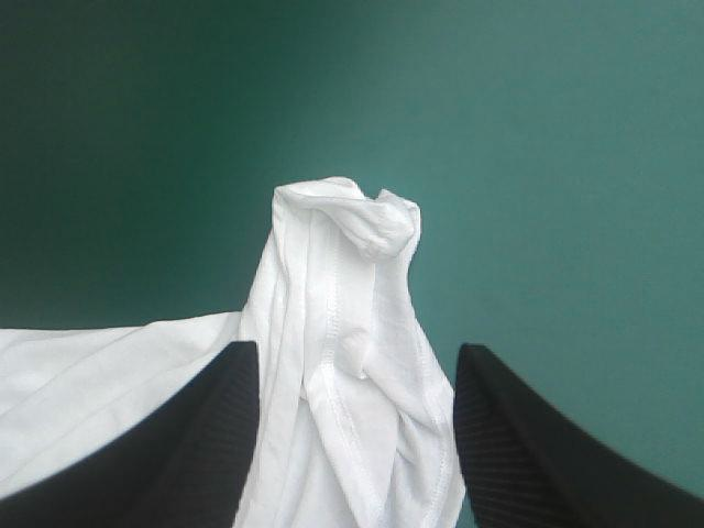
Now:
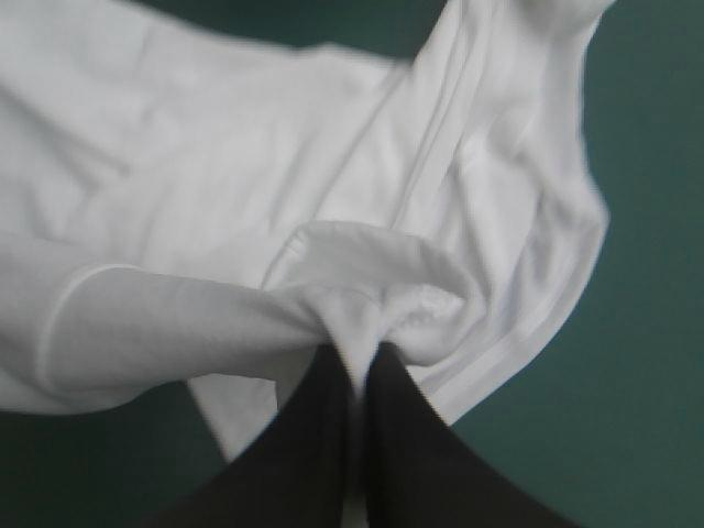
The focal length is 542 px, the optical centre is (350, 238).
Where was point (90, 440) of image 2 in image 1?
out of view
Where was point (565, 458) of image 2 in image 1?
out of view
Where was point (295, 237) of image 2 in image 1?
hidden
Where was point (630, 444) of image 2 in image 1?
out of view
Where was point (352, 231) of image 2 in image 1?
hidden
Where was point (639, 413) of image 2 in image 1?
out of view
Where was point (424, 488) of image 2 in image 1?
on the gripper
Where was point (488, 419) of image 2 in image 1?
out of view
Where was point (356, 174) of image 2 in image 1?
hidden
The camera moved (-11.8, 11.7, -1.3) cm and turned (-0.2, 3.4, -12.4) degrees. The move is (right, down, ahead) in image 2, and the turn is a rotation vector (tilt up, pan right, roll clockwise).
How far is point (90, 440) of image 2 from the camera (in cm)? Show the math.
Same point in image 1: out of view, so can't triangulate
Depth ≈ 28.4 cm
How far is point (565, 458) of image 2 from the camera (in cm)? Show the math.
Same point in image 1: out of view, so can't triangulate
Depth ≈ 30.3 cm
